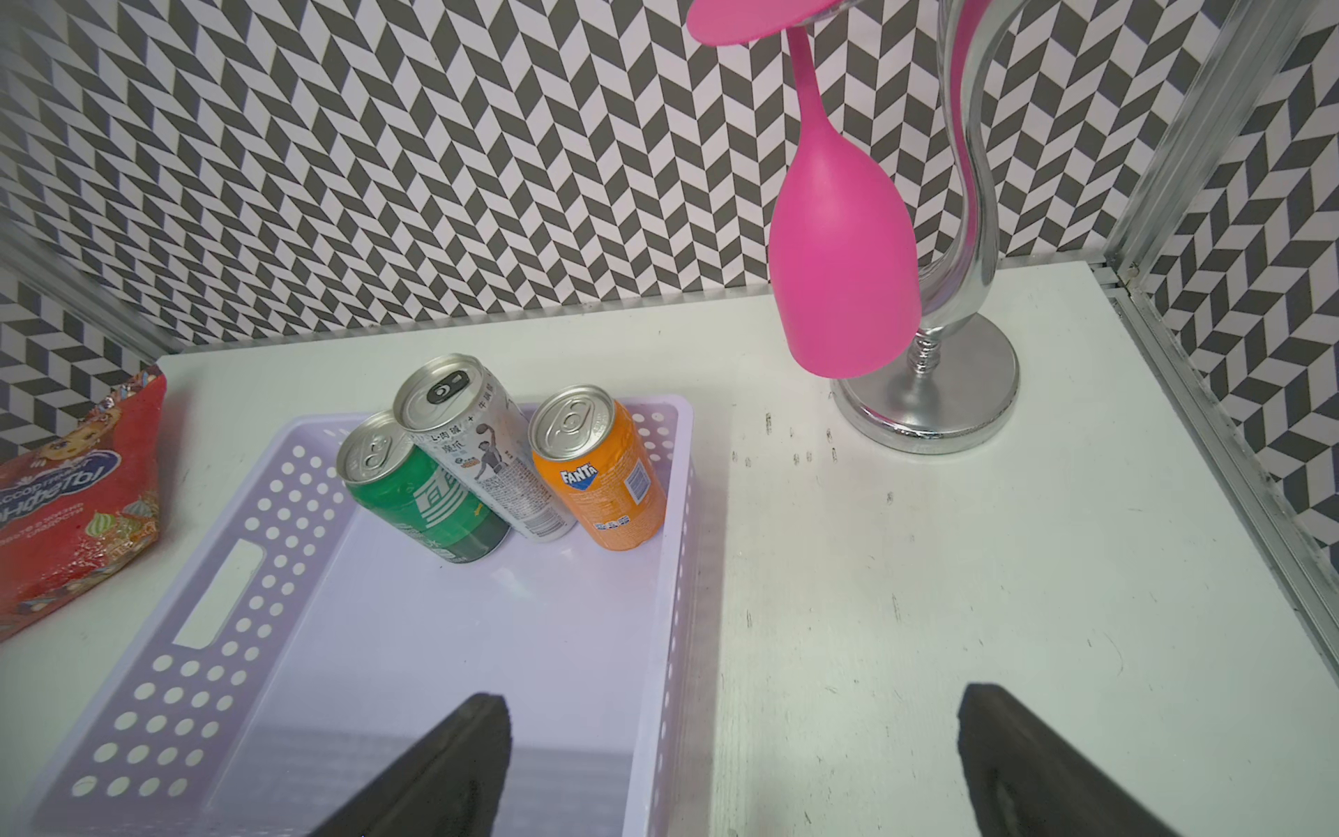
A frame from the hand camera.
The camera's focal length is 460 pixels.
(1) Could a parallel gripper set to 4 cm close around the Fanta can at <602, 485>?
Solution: No.
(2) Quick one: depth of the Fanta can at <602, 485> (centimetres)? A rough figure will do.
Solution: 29 cm.
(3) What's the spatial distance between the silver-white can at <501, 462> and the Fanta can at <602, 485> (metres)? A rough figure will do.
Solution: 0.07 m.
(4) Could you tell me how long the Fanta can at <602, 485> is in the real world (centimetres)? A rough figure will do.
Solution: 12 cm.
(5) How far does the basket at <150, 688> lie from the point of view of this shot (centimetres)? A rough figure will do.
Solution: 29 cm.
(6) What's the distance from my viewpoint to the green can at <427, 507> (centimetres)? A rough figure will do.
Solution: 31 cm.
